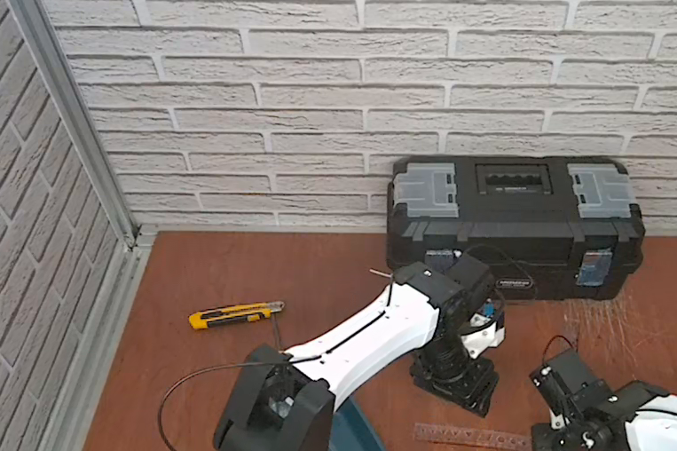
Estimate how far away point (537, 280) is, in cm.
107.4
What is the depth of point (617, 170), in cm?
108.2
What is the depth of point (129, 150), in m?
1.128
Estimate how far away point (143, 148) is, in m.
1.128
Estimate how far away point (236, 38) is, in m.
0.971
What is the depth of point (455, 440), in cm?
96.0
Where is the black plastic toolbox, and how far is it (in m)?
(505, 226), 0.995 m
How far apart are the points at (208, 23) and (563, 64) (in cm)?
54.4
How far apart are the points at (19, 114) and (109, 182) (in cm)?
24.2
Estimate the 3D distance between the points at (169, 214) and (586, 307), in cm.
80.3
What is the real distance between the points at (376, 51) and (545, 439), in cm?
62.5
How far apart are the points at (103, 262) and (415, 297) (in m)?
0.759
